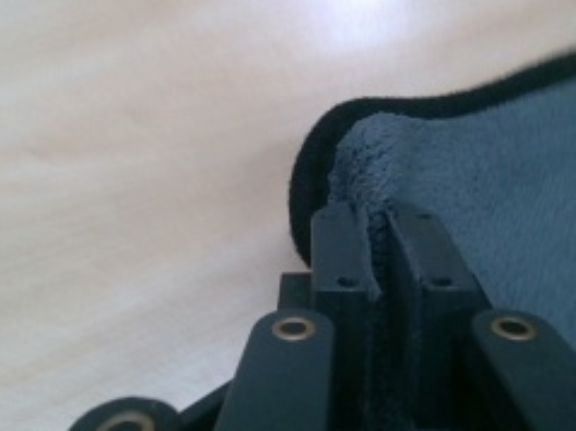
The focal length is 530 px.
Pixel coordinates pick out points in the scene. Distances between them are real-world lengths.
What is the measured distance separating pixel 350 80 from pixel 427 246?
96 millimetres

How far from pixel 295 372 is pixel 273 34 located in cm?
14.6

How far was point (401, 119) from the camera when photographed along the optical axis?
0.132 meters

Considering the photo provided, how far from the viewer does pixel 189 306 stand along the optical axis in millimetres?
134

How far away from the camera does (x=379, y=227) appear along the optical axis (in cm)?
10.8

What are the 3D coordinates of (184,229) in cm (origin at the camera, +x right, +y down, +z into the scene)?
(-2.8, 0.4, 14.5)

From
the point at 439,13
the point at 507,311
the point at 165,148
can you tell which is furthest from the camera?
the point at 439,13

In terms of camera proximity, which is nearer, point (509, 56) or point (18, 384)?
point (18, 384)

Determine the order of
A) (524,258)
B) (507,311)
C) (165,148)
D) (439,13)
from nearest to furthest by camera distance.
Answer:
(507,311)
(524,258)
(165,148)
(439,13)

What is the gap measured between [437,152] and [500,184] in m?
0.018

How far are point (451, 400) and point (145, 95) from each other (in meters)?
0.136

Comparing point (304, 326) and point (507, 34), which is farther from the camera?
point (507, 34)

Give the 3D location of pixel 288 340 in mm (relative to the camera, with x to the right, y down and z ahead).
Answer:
(0, 17, 69)

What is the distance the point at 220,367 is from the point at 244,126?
74 mm

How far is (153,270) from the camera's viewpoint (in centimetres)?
14.0

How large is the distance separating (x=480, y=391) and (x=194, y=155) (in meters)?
0.114

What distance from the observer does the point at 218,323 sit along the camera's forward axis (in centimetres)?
13.1

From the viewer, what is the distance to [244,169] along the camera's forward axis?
0.507ft

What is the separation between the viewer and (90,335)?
132 millimetres

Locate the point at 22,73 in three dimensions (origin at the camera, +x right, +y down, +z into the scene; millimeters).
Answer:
(-89, -48, 181)

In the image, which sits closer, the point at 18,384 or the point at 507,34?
the point at 18,384

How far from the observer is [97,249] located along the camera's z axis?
144 millimetres

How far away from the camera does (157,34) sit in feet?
0.613
